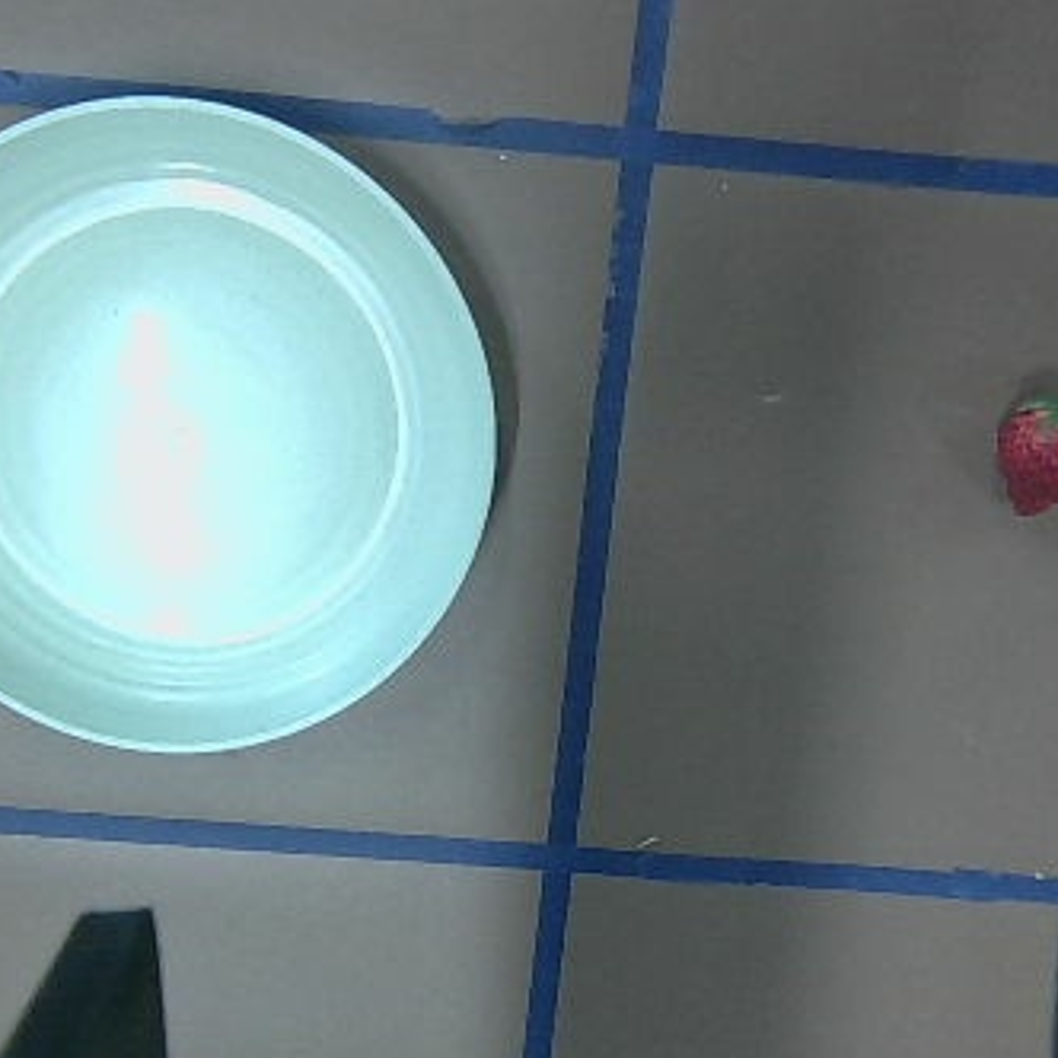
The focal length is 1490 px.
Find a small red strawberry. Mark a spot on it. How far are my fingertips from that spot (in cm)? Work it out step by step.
Where the fingertips would meet: pixel (607, 937), depth: about 15.9 cm
Small red strawberry: pixel (1053, 438), depth: about 45.1 cm
Forward = object depth - fingertip depth = 45.1 - 15.9 = 29.2 cm
Right of the fingertips: about 15.6 cm
Down from the fingertips: about -8.0 cm
Total distance = sqrt(forward^2 + right^2 + down^2) = sqrt(29.2^2 + 15.6^2 + (-8.0)^2) = 34.1 cm
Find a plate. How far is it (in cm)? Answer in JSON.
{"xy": [167, 406], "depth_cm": 46.1}
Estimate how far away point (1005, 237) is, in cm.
46.1
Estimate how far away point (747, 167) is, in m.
0.45
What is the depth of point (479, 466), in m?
0.45
